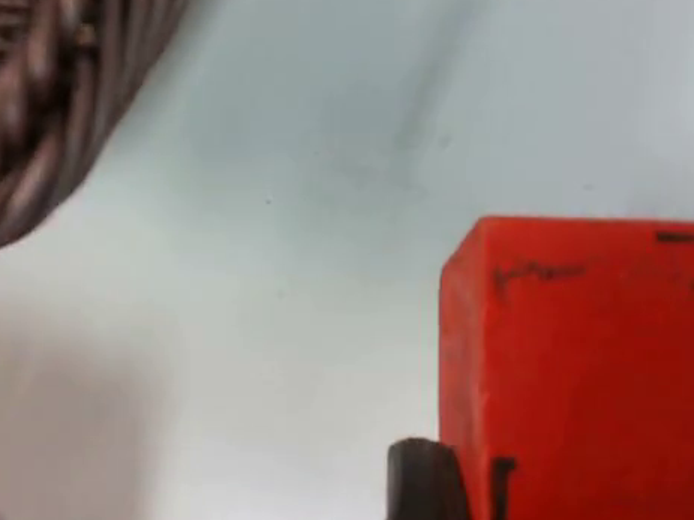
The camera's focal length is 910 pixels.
**the depth at the red cube near (612, 394)? I need it in mm. No need to be exact.**
91

**the depth at the spot at (637, 198)? I need it in mm. No need to be exact.**
194

**the depth at the spot at (78, 450)? I need it in mm. No need to be exact.**
194

**the depth at the spot at (138, 242)? I need it in mm. No need to be exact.**
193

**the depth at the spot at (165, 81)? I need it in mm. No need to be exact.**
193

**the depth at the spot at (601, 93)? I need it in mm. No need to be exact.**
194

**In this image, is the spot at (681, 212) over 98 millimetres away from the camera?**
Yep

**What's the range from the camera to the spot at (213, 291)? I need it in mm. No need to be exact.**
194

